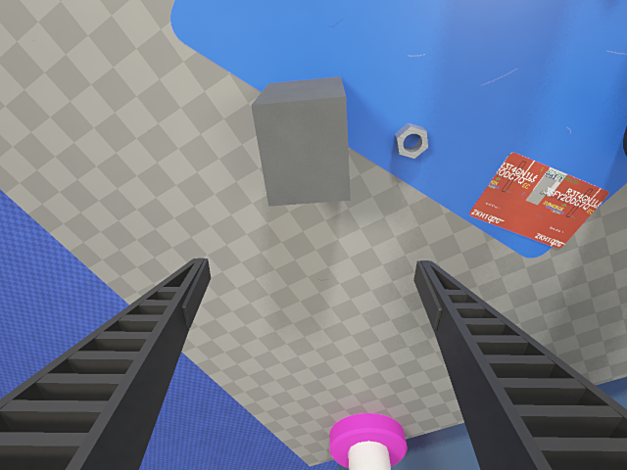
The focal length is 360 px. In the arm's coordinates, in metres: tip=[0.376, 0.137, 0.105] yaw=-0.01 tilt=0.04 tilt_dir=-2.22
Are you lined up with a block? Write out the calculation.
Block: pixel (303, 141)
Spot straight below the gripper: (316, 171)
Error right in the image ≈ -0.007 m
Error up in the image ≈ 0.016 m
Image right, in the arm's axes = (cos(yaw), sin(yaw)) = (cos(-0.01), sin(-0.01)) = (1.000, -0.010)
Image up, in the arm's axes = (-sin(yaw), cos(yaw)) = (0.010, 1.000)
Move = error right × image right + error up × image up = -0.007 × (1.000, -0.010) + 0.016 × (0.010, 1.000) = (-0.007, 0.016) m
Target = tip + move = (0.376, 0.137) + (-0.007, 0.016) = (0.369, 0.153) m
Distance to move = √((-0.007)² + 0.016²) = 0.017 m
Lined up (within 0.02 m)? 0.017 < 0.02, so yes
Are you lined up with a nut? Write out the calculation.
Nut: pixel (417, 146)
Spot straight below the gripper: (316, 171)
Error right in the image ≈ 0.068 m
Error up in the image ≈ -0.003 m
Image right, in the arm's axes = (cos(yaw), sin(yaw)) = (cos(-0.01), sin(-0.01)) = (1.000, -0.010)
Image up, in the arm's axes = (-sin(yaw), cos(yaw)) = (0.010, 1.000)
Move = error right × image right + error up × image up = 0.068 × (1.000, -0.010) + (-0.003) × (0.010, 1.000) = (0.068, -0.004) m
Target = tip + move = (0.376, 0.137) + (0.068, -0.004) = (0.444, 0.133) m
Distance to move = √(0.068² + (-0.004)²) = 0.068 m
Lined up (within 0.02 m)? 0.068 ≥ 0.02, so no
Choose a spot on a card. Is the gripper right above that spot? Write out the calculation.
Card: pixel (537, 201)
Spot straight below the gripper: (316, 171)
Error right in the image ≈ 0.164 m
Error up in the image ≈ -0.044 m
Image right, in the arm's axes = (cos(yaw), sin(yaw)) = (cos(-0.01), sin(-0.01)) = (1.000, -0.010)
Image up, in the arm's axes = (-sin(yaw), cos(yaw)) = (0.010, 1.000)
Move = error right × image right + error up × image up = 0.164 × (1.000, -0.010) + (-0.044) × (0.010, 1.000) = (0.164, -0.046) m
Target = tip + move = (0.376, 0.137) + (0.164, -0.046) = (0.540, 0.091) m
Distance to move = √(0.164² + (-0.046)²) = 0.170 m
Lined up (within 0.02 m)? 0.170 ≥ 0.02, so no
